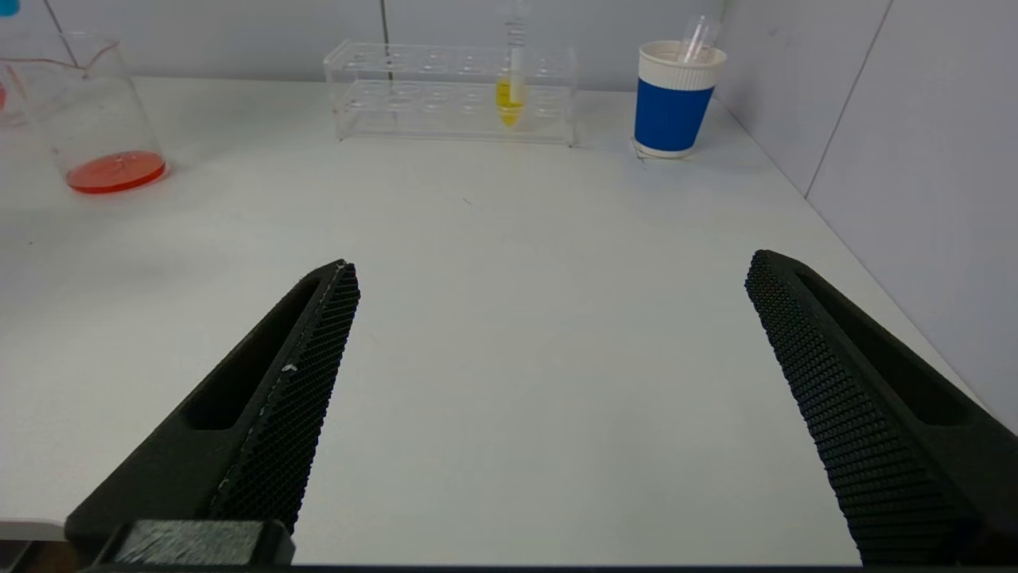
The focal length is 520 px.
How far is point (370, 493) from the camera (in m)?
0.228
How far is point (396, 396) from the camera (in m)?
0.269
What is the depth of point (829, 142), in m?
0.418
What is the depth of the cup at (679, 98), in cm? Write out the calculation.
Real span ≈ 9.0 cm
Opposite edges: (675, 158), (682, 61)
Span in pixels = √((682 - 675)² + (158 - 61)²) = 97 px
Depth = focal length · real span / span in pixels = 520 · 9.0 / 97 = 48.2 cm
